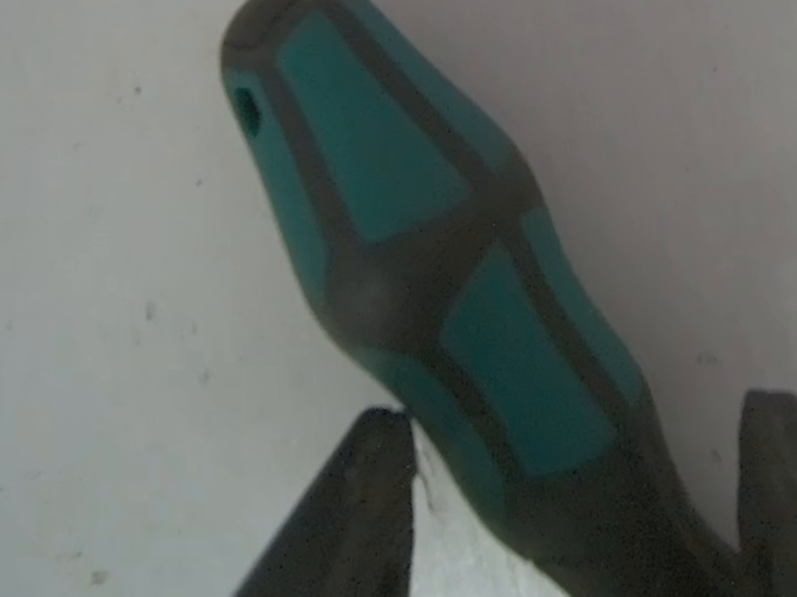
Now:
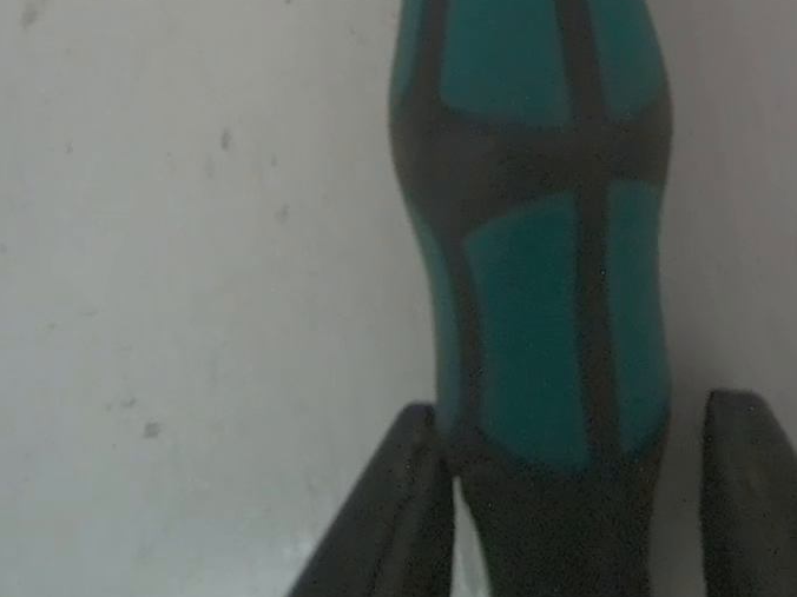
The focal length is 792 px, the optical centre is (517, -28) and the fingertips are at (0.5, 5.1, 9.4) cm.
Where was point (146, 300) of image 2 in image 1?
[87, 461]
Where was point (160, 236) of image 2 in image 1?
[97, 402]
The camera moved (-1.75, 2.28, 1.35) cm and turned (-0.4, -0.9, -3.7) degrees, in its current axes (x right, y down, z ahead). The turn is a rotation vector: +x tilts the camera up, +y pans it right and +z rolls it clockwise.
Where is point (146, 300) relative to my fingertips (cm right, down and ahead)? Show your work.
Match in image 1: (87, 461)
Lens distortion: small, but non-square pixels can throw off triangulation
Depth: about 11.0 cm
Right of the camera: about -5.2 cm
Down from the camera: about 4.3 cm
From the fingertips = (right, down, depth) - fingertips = (-5.2, 4.3, 11.0) - (0.5, 5.1, 9.4) = (-5.7, -0.8, 1.6) cm
Would the fingertips close on that exact spot? no
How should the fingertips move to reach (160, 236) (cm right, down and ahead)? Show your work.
Match in image 1: (97, 402)
Lens distortion: small, but non-square pixels can throw off triangulation
Depth: about 11.0 cm
Right of the camera: about -5.0 cm
Down from the camera: about 3.4 cm
From the fingertips = (right, down, depth) - fingertips = (-5.0, 3.4, 11.0) - (0.5, 5.1, 9.4) = (-5.5, -1.7, 1.6) cm
Would the fingertips close on that exact spot? no
